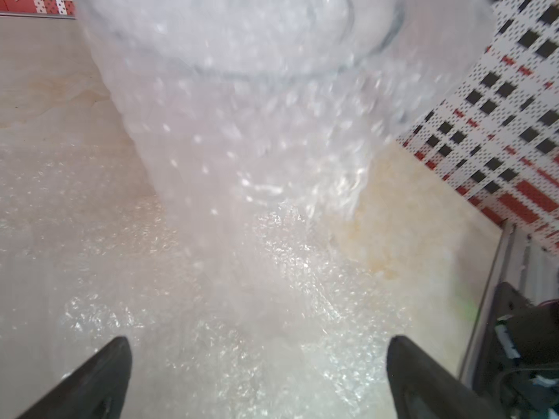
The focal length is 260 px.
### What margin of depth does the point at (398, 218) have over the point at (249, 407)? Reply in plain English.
Around 22.6 centimetres, I think.

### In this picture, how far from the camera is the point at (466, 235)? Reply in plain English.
Around 47.2 centimetres.

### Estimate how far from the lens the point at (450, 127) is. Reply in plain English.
58.0 centimetres.

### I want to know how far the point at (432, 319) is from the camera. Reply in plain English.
About 32.6 centimetres.

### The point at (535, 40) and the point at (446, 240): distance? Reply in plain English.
Estimated: 34.4 centimetres.

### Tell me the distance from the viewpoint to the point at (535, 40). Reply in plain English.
The depth is 46.4 centimetres.

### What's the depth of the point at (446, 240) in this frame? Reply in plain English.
About 44.0 centimetres.

